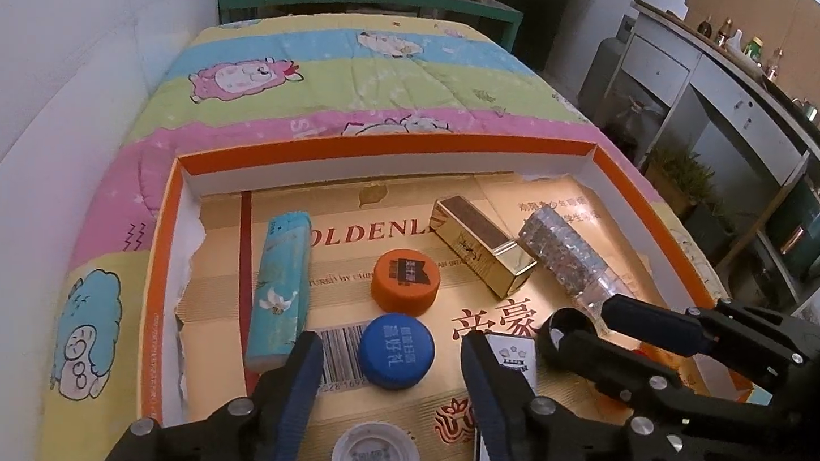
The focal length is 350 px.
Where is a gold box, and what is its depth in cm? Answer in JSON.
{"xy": [490, 253], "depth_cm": 15.9}
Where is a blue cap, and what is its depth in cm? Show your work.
Location: (396, 350)
Edges: (358, 351), (434, 351)
Size in pixels = 434 − 358 = 76 px
Real size ≈ 2.9 cm
Distance = focal length × real size / size in pixels = 350 × 2.9 / 76 = 13.4 cm
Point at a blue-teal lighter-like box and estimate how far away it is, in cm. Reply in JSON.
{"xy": [283, 287], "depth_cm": 13.6}
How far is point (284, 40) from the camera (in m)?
0.380
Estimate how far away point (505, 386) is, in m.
0.084
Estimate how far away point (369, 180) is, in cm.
20.9
